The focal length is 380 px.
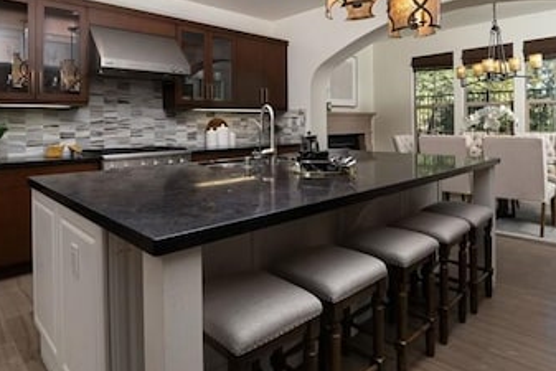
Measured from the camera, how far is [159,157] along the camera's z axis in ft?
11.5

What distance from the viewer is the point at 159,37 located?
3.54 m

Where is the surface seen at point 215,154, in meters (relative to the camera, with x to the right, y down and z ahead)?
(-0.69, -0.39, 4.06)

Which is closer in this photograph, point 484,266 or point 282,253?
point 282,253

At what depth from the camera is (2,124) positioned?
308 cm

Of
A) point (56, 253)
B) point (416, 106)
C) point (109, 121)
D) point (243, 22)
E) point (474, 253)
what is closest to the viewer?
point (56, 253)

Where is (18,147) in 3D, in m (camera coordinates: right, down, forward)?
(-2.28, -0.36, 3.21)

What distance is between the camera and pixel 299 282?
1471mm

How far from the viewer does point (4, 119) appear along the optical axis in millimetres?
3094

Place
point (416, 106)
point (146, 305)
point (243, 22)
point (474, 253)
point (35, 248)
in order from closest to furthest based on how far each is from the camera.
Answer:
1. point (146, 305)
2. point (35, 248)
3. point (474, 253)
4. point (243, 22)
5. point (416, 106)

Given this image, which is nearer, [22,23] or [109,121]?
[22,23]

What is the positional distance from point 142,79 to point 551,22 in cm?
561

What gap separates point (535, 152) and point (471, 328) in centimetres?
247

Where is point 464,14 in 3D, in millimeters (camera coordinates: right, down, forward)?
(2697, -2534, 5182)

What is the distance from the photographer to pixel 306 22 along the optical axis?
4.60m

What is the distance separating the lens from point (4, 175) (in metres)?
2.70

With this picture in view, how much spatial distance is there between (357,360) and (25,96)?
302 centimetres

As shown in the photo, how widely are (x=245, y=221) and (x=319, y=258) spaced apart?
618mm

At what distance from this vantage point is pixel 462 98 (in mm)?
6353

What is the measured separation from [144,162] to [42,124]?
1000mm

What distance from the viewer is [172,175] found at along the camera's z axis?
1841 millimetres

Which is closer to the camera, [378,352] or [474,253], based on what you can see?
[378,352]

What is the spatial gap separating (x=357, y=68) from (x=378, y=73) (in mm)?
552
